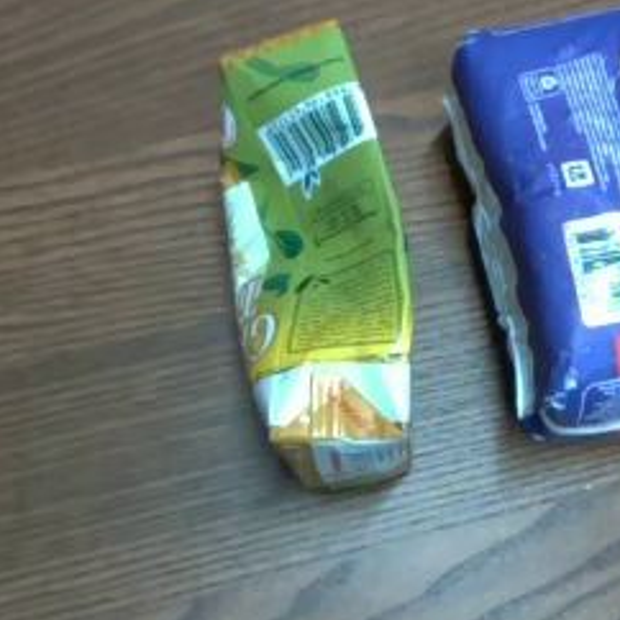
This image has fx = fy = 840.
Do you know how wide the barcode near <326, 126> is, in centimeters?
1.9 cm.

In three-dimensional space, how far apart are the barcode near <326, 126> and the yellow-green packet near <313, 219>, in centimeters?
2.7 cm.

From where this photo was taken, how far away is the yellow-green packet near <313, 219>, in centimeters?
25.0 cm.

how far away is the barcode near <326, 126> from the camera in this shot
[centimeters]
24.3 cm.

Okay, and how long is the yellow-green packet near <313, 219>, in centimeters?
13.5 cm.

